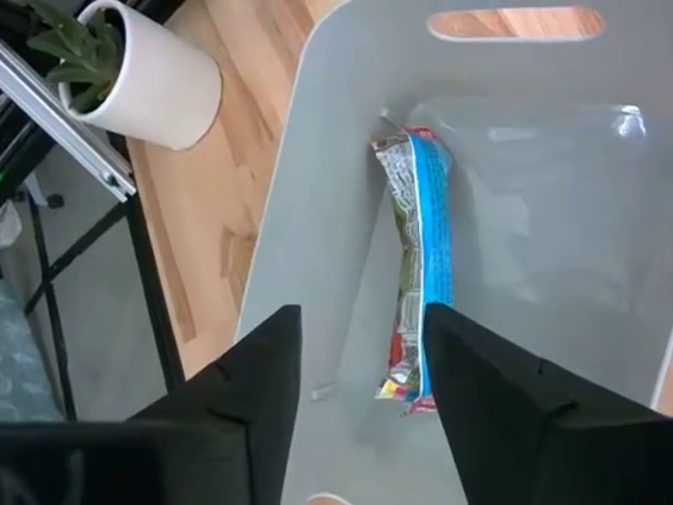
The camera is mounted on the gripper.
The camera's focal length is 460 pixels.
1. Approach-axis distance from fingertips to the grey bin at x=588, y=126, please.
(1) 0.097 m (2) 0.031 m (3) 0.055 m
1
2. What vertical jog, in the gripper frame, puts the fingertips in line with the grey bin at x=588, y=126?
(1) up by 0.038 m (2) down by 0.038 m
1
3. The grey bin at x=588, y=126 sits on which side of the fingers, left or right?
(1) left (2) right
2
